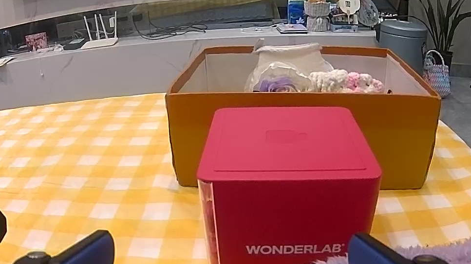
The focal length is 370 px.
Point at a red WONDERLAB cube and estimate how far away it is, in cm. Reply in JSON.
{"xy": [290, 195], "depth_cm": 21.9}
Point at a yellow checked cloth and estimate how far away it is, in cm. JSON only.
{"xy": [44, 161], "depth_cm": 48.6}
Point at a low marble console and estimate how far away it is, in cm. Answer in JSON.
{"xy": [92, 63], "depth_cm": 177.8}
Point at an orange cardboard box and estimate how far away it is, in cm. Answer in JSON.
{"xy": [405, 143], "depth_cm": 35.5}
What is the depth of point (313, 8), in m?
1.764
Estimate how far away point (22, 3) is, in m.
1.827
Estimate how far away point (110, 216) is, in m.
0.371
